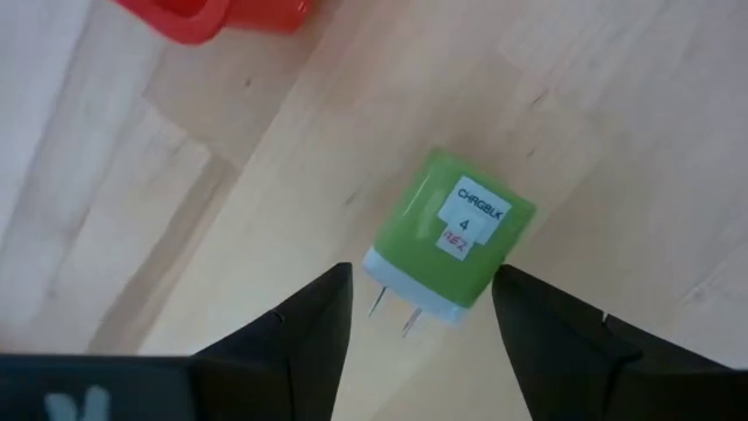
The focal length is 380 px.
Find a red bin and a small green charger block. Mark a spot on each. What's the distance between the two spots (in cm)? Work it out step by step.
Red bin: at (188, 19), depth ≈ 7.4 cm
Small green charger block: at (448, 237), depth ≈ 9.5 cm
Offset in the image plane ≈ 7.1 cm
Depth offset = 9.5 − 7.4 = 2.1 cm
Straight-line distance = √(offset in the image plane² + depth offset²) = √(7.1² + 2.1²) = 7.4 cm
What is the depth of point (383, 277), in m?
0.100
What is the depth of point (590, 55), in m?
0.111
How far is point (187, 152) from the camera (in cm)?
13.7
